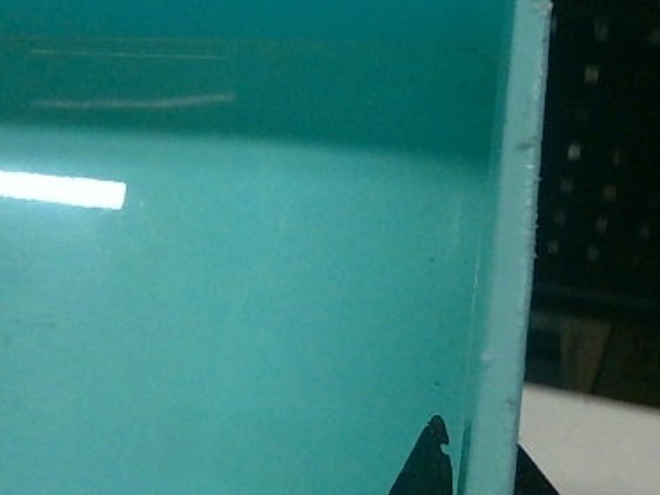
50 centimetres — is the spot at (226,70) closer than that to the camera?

Yes.

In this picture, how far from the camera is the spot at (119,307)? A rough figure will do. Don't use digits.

Nineteen centimetres.

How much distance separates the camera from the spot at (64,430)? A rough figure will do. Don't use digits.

Eighteen centimetres.

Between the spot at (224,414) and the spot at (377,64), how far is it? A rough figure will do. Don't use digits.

Ten centimetres.

